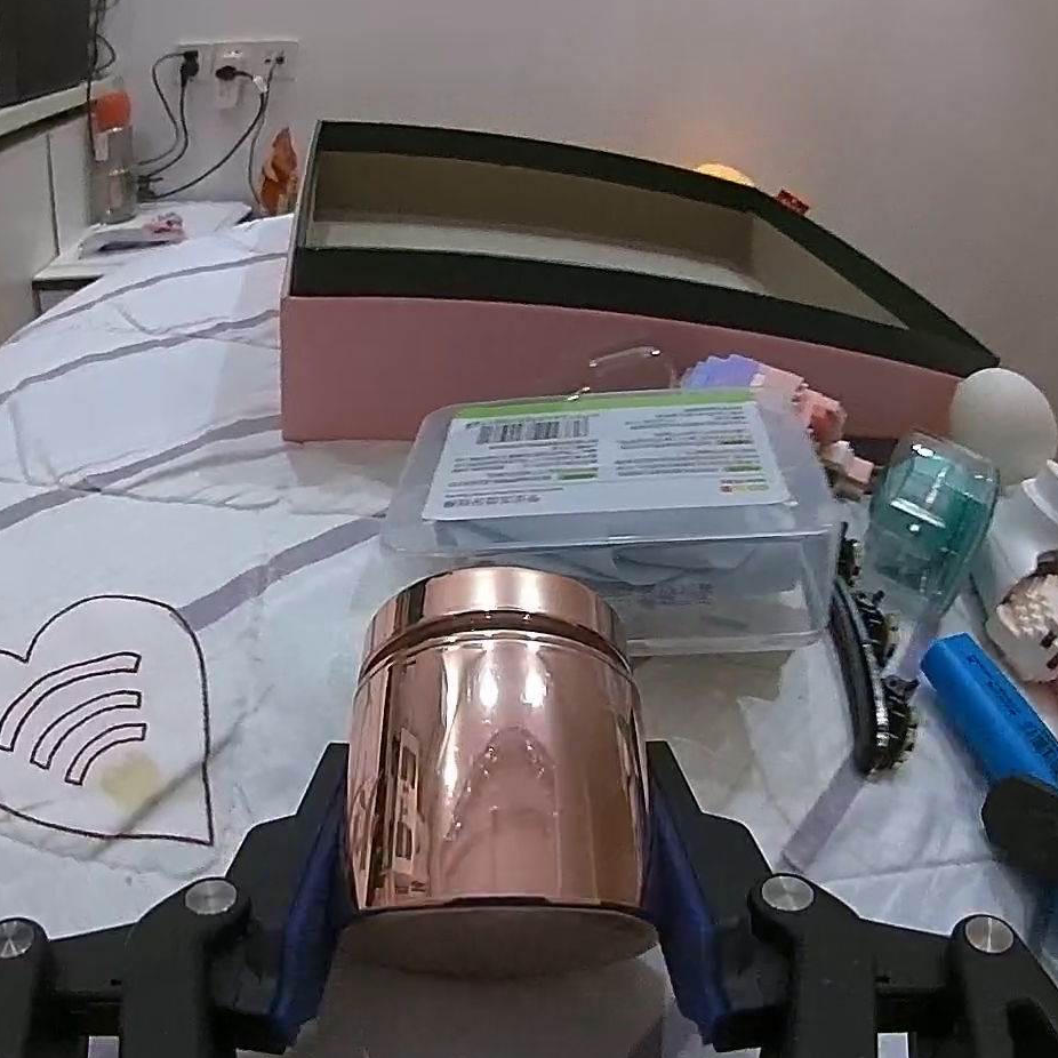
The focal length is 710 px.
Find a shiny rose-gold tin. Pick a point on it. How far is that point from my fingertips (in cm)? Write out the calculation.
Where the fingertips would meet: pixel (489, 763), depth ~ 13.1 cm
Shiny rose-gold tin: pixel (497, 743), depth ~ 8.7 cm
Forward = object depth - fingertip depth = 8.7 - 13.1 = -4.4 cm
Right of the fingertips ~ 0.1 cm
Down from the fingertips ~ -1.4 cm
Distance = sqrt(forward**2 + right**2 + down**2) = sqrt((-4.4)**2 + 0.1**2 + (-1.4)**2) = 4.6 cm
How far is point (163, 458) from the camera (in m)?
0.183
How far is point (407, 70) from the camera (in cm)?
105.6
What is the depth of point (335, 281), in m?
0.171
